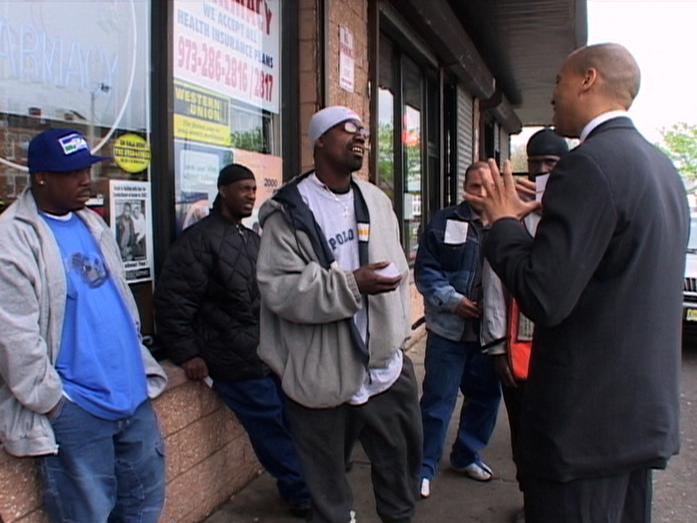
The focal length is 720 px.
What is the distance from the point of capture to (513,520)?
12.3 feet

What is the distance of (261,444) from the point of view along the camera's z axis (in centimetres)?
366

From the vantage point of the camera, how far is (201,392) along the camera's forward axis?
11.9 ft

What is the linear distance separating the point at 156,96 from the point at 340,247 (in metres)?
1.49

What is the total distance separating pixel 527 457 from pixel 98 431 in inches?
55.3

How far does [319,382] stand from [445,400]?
58.2 inches

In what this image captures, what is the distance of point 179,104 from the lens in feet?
12.6

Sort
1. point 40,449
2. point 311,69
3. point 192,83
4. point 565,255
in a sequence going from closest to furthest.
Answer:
point 565,255
point 40,449
point 192,83
point 311,69

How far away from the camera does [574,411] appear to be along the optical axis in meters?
1.93

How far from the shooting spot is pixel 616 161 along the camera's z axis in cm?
186

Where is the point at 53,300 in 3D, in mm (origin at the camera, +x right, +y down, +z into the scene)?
(-947, 127, 2322)

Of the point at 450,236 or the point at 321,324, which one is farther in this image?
the point at 450,236

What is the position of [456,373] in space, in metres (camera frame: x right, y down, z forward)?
(0.60, 0.62, 4.01)

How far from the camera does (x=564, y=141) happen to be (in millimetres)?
3305

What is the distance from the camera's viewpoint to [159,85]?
12.1 ft

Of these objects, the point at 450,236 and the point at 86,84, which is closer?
the point at 86,84

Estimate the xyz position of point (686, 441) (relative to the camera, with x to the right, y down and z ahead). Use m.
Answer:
(2.41, 1.29, 5.16)

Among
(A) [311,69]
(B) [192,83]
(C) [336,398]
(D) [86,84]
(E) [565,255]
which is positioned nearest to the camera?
(E) [565,255]

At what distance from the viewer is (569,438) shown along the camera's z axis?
193cm

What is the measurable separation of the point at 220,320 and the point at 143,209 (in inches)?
27.2

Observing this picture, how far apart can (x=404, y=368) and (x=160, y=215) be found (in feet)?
5.05

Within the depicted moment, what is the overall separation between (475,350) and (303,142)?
1902mm

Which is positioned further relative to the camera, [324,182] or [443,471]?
[443,471]
